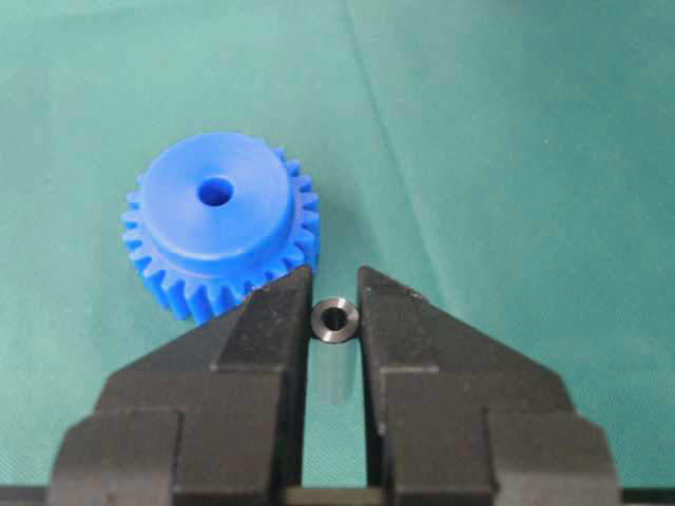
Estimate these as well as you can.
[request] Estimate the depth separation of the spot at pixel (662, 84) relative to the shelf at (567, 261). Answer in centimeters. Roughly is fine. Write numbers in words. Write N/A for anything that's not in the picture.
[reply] N/A
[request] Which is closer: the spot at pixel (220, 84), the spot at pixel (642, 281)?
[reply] The spot at pixel (642, 281).
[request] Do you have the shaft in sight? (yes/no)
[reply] Yes.
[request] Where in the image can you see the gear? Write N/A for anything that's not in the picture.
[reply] (215, 221)
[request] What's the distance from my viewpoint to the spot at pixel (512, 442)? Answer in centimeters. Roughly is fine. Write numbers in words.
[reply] Eight centimetres.
